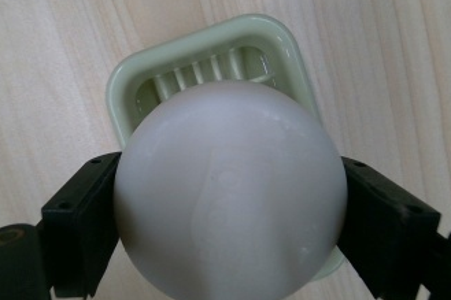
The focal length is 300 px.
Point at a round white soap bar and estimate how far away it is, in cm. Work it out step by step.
Location: (230, 184)
Endpoints: (166, 292), (293, 101)
Apparent size = √((293 - 166)² + (292 - 101)²) = 229 px
Real size ≈ 5.9 cm
Distance = focal length × real size / apparent size = 300 × 5.9 / 229 = 7.7 cm
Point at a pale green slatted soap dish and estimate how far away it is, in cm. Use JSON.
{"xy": [228, 54], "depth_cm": 14.0}
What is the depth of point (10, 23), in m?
0.154
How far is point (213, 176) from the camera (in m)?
0.070
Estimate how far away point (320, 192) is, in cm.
7.3
